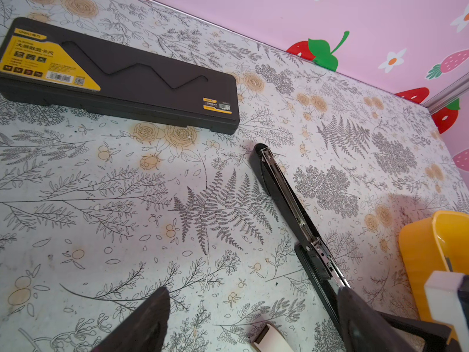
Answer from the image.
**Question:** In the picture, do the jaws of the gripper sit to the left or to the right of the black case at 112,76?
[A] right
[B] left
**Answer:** A

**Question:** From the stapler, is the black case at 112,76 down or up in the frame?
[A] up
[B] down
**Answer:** A

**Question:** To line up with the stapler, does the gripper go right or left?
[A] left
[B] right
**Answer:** B

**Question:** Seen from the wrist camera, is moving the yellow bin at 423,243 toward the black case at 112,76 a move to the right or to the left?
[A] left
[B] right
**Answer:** A

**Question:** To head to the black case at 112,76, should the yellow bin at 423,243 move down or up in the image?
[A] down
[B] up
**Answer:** B

